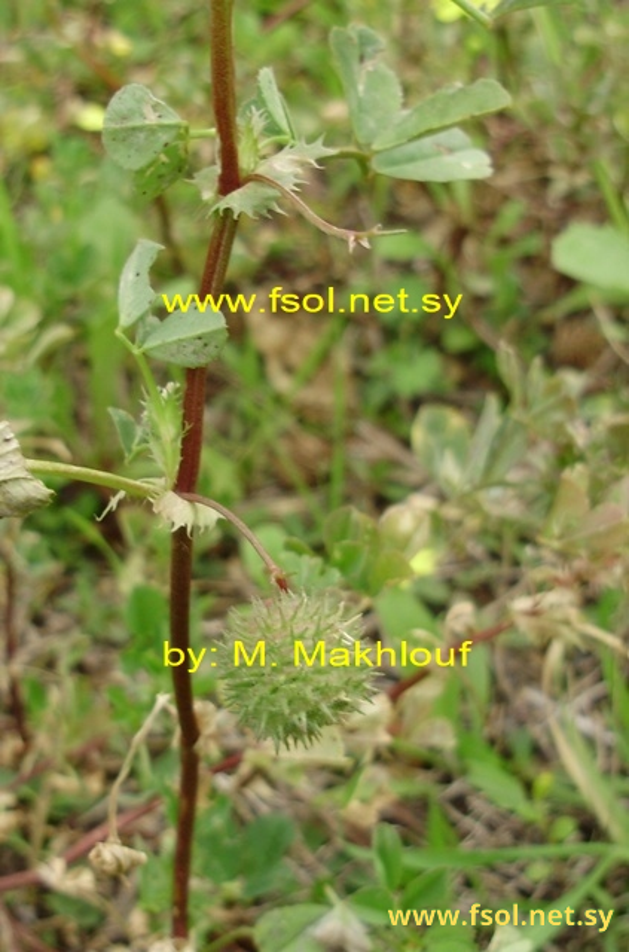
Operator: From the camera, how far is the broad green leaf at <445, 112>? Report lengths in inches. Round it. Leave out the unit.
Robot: 7
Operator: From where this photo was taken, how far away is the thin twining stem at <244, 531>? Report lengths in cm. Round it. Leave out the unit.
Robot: 16
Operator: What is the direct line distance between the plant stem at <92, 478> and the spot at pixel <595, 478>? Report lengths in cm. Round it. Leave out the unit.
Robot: 8
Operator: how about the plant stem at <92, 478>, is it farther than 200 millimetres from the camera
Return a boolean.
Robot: False
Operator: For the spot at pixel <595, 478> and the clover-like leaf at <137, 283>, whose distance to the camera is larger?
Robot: spot at pixel <595, 478>
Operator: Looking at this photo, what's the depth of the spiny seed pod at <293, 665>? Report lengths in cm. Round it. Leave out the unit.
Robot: 16
